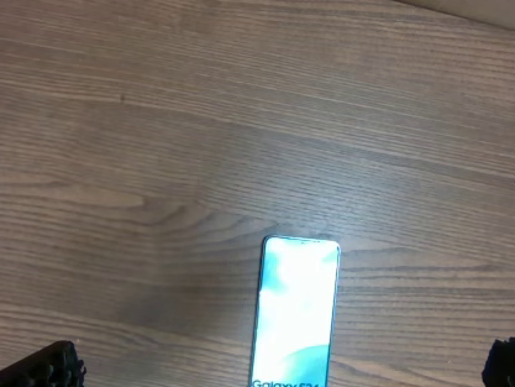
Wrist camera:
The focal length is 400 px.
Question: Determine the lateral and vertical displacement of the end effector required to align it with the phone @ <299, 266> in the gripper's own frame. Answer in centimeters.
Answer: Shift 2.0 cm right and 13.8 cm down.

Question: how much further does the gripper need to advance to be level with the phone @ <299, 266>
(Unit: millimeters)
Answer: Around 263 mm forward.

